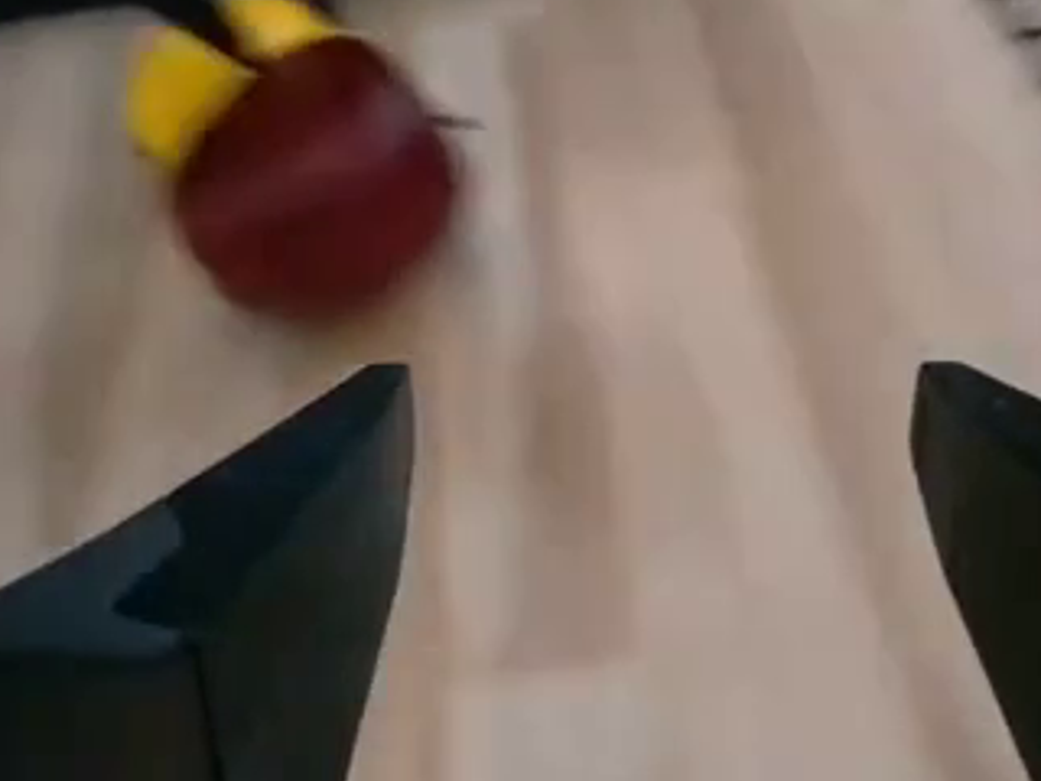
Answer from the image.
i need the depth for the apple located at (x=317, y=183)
26.4 cm
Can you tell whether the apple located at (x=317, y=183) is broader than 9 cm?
nope
